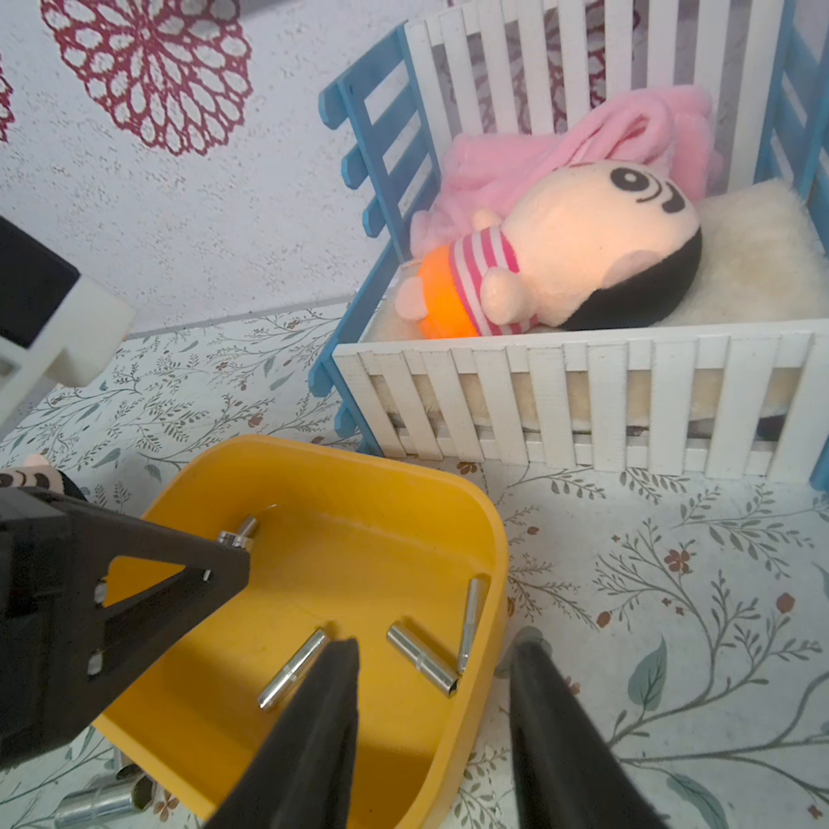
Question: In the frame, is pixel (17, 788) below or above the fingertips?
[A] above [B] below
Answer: B

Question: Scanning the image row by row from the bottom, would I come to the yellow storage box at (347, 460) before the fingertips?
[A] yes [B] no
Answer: B

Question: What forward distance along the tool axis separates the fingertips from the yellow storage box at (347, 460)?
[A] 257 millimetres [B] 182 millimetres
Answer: B

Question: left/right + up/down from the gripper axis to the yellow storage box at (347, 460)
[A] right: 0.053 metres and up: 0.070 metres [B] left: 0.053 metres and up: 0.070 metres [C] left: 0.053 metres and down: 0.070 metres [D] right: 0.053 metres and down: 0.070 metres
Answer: C

